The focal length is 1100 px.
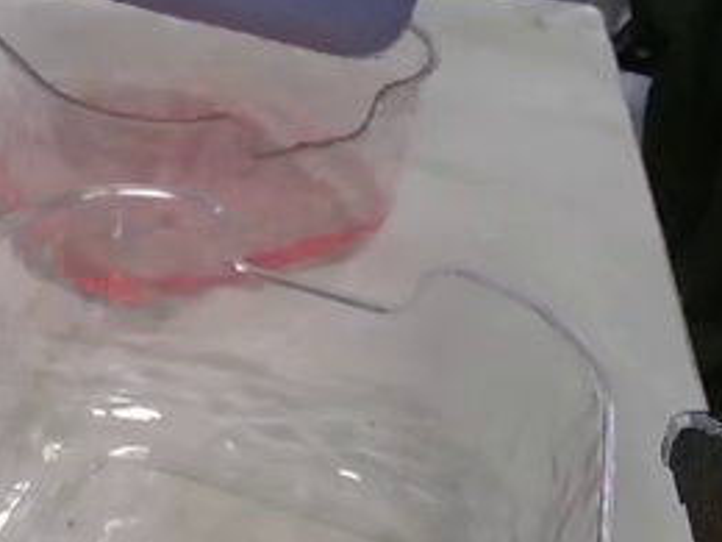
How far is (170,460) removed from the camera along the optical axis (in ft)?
1.034

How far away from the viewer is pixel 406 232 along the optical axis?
0.451m

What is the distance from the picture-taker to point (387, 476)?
12.85 inches

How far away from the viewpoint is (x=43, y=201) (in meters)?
0.359

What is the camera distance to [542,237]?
47.1cm

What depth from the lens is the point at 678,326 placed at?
43.5cm

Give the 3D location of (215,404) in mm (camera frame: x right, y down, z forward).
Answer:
(-45, 42, 340)

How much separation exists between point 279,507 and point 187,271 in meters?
0.108

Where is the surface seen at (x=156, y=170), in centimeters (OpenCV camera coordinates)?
(-6.5, -3.1, 35.0)

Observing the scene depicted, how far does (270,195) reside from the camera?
1.259ft

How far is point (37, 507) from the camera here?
28.9 centimetres

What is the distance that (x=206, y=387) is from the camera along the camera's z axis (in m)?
0.345

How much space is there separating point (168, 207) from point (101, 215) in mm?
22

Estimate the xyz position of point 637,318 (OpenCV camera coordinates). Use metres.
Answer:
(0.103, 0.019, 0.431)
